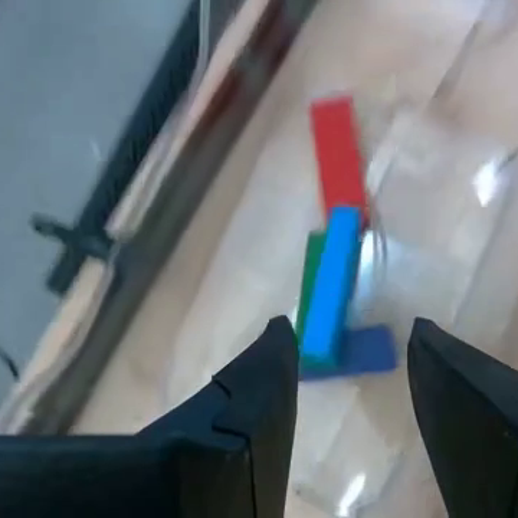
[request] In the wrist camera image, what side-to-side and up-down translation aligns the tool tip with the dark blue block near (364, 350)? Reply in plain English.
[reply] The move is 2.0 centimeters right and 7.5 centimeters down.
[request] How far vertically does the red bar near (334, 151) sit from the gripper's forward line, in the gripper's own frame? Reply in plain English.
[reply] 2.5 centimeters up.
[request] hand lined up w/ the blue bar near (334, 281) to within 4 centimeters? Write 1 for yes and 0 for no.
[reply] 1
